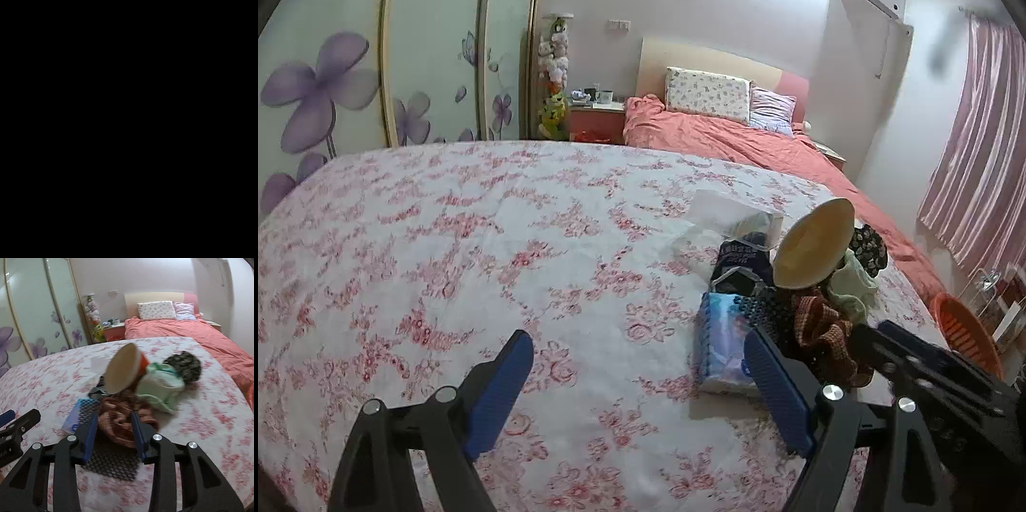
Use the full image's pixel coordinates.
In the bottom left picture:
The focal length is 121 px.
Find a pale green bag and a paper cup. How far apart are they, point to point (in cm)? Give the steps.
Pale green bag: pixel (162, 385), depth: about 17.2 cm
Paper cup: pixel (123, 369), depth: about 17.9 cm
Difference across the image: about 6.3 cm
Depth difference = 17.9 - 17.2 = 0.7 cm
Total distance = sqrt(difference across the image^2 + depth difference^2) = sqrt(6.3^2 + 0.7^2) = 6.3 cm
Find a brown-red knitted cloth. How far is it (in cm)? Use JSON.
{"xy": [121, 424], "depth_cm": 13.6}
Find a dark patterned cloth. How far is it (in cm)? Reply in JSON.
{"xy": [184, 367], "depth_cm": 19.9}
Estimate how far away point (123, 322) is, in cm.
211.8
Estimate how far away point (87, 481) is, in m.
0.120
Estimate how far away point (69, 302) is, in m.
1.598
